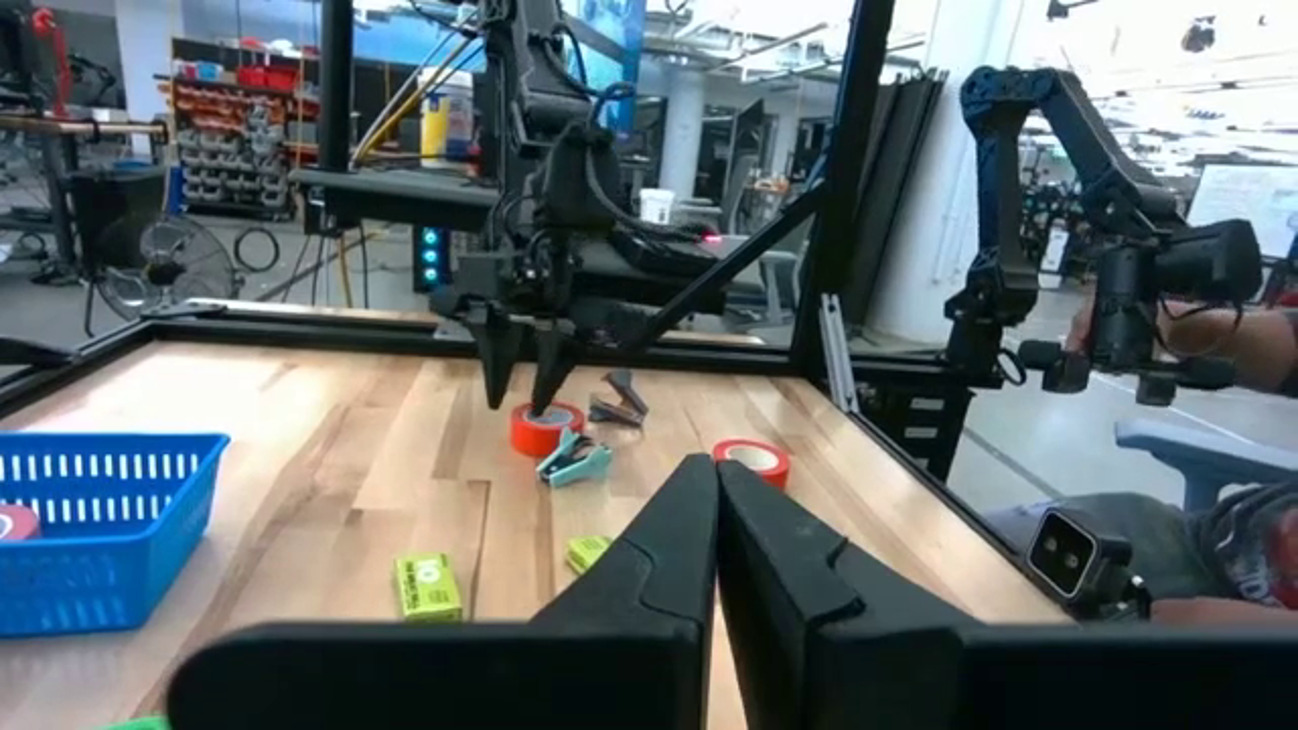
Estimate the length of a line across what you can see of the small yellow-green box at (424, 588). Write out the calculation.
True span ≈ 3.3 cm
Edge pixels: (398, 588), (457, 588)
Apparent span = 457 - 398 = 59 px
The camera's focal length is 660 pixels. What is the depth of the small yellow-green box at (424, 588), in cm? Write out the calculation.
Distance from the camera = focal length · true span / apparent span = 660 · 3.3 / 59 = 36.9 cm
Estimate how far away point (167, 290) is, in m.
2.787
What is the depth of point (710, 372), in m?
0.783
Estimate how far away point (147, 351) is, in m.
0.628
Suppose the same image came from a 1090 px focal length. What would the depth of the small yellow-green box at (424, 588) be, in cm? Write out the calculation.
Distance from the camera = focal length · true span / apparent span = 1090 · 3.3 / 59 = 61.0 cm
